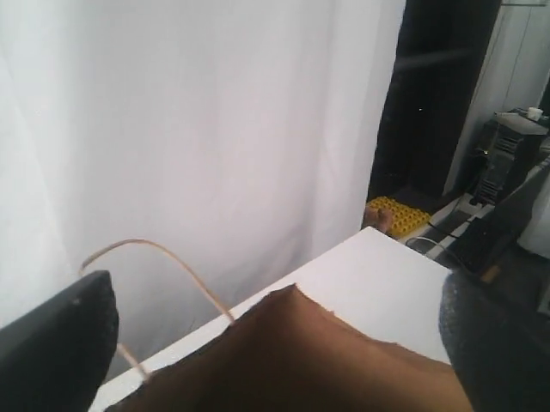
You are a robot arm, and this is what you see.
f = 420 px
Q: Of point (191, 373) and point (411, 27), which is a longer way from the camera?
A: point (411, 27)
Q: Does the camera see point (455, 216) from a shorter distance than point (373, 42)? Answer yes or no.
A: No.
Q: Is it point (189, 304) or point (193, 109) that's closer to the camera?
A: point (193, 109)
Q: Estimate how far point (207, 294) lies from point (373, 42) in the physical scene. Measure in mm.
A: 502
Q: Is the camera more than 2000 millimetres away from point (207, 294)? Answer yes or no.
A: No.
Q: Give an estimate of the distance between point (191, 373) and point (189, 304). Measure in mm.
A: 426
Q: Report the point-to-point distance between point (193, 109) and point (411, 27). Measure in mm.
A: 1434
